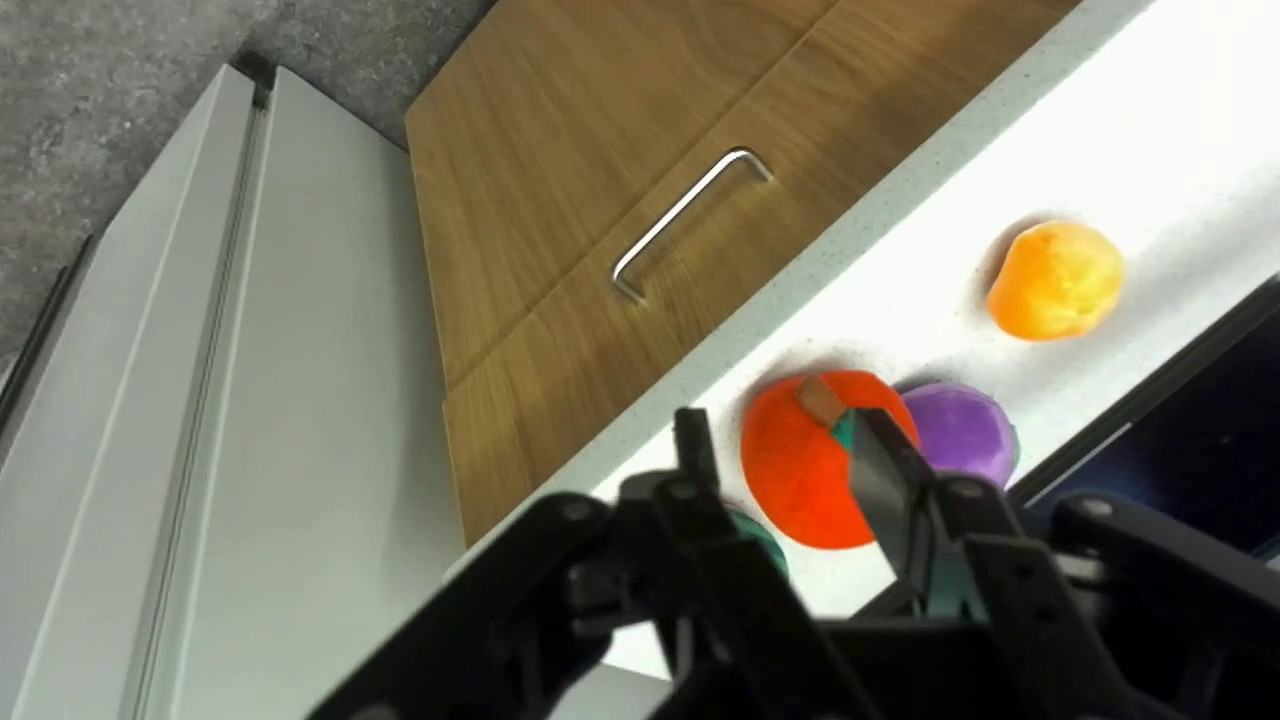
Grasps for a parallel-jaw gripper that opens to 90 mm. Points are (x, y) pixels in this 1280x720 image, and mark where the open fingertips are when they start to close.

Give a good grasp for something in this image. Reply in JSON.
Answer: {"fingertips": [[993, 340], [1069, 192]]}

